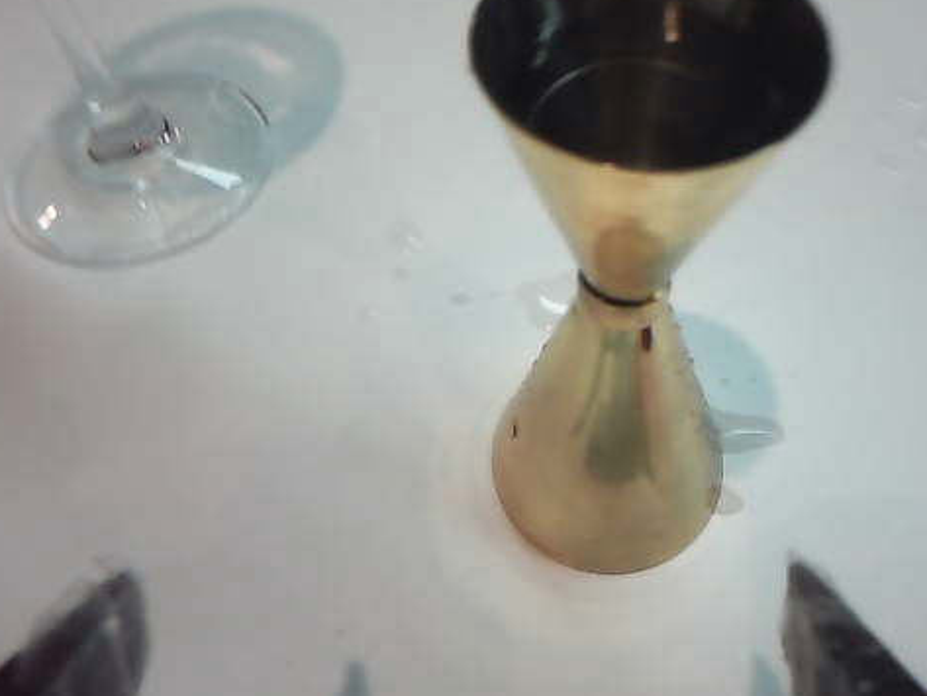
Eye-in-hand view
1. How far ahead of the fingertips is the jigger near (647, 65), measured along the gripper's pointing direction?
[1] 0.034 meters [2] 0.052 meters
2
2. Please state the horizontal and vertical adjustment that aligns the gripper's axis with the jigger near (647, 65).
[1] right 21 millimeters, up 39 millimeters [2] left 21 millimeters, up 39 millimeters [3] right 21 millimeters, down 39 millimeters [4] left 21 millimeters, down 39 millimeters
1
